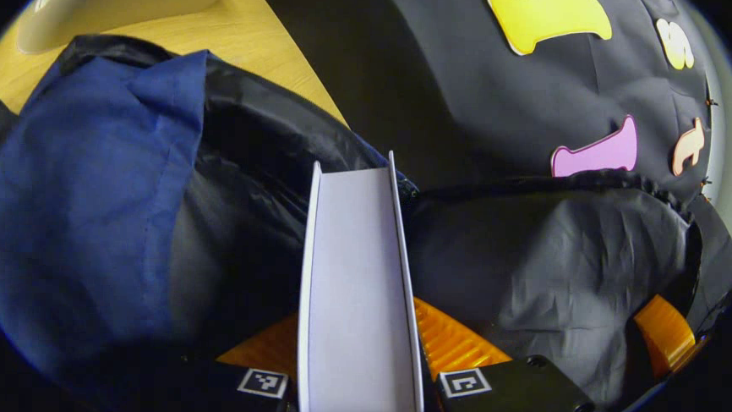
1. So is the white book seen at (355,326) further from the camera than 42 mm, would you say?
yes
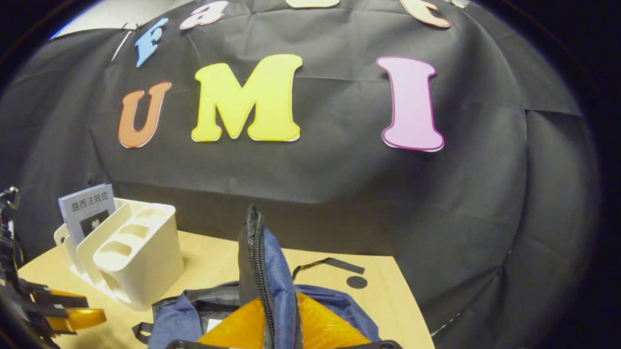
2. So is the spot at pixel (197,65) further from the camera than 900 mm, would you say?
no
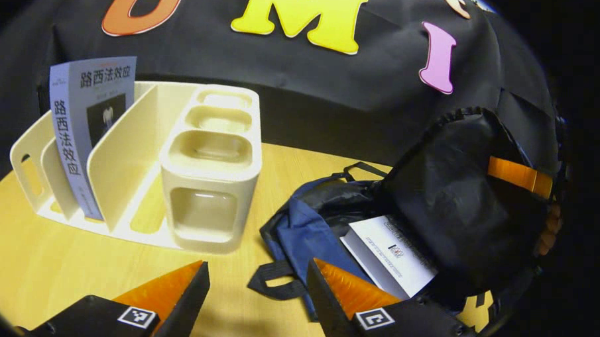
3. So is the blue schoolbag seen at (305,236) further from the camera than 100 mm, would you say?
yes
